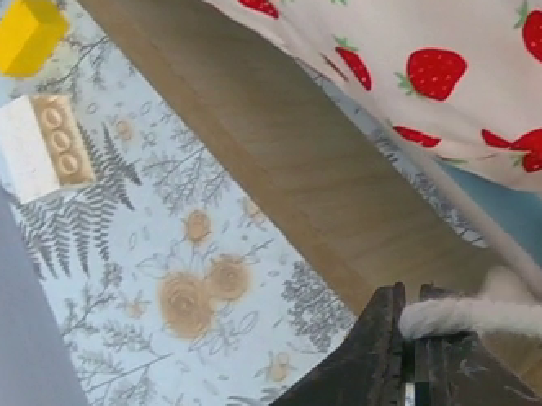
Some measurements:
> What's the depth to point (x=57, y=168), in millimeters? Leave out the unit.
490
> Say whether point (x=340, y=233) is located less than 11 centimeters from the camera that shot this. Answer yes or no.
No.
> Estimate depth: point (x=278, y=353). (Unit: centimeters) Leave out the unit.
45.2
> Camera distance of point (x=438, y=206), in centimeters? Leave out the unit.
32.6
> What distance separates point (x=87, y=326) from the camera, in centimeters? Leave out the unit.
53.8
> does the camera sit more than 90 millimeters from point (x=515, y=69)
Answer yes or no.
Yes.
